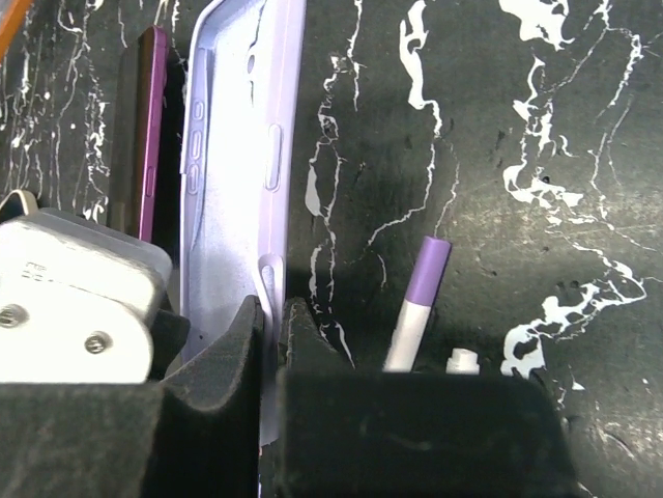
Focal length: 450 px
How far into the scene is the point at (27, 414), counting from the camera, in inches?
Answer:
~1.2 in.
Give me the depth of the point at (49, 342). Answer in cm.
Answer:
~9.8 cm.
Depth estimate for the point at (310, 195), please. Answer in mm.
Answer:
~241 mm.
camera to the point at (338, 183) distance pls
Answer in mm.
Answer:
~234 mm.
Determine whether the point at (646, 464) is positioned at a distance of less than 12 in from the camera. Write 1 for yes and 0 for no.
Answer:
1
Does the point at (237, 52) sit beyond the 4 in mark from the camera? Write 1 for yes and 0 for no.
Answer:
1
